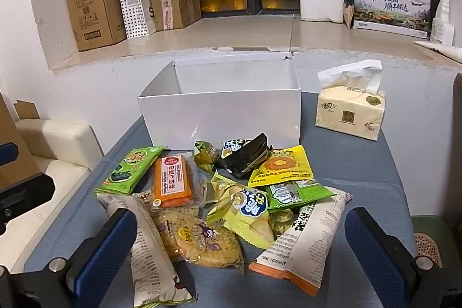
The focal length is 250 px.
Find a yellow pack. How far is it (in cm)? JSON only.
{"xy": [287, 164], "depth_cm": 35.6}
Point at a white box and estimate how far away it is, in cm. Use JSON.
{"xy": [214, 100], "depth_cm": 40.8}
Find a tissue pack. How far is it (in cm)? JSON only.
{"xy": [350, 111], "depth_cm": 43.9}
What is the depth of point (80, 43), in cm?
87.9
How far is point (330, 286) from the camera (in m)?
0.24
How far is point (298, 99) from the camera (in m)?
0.40
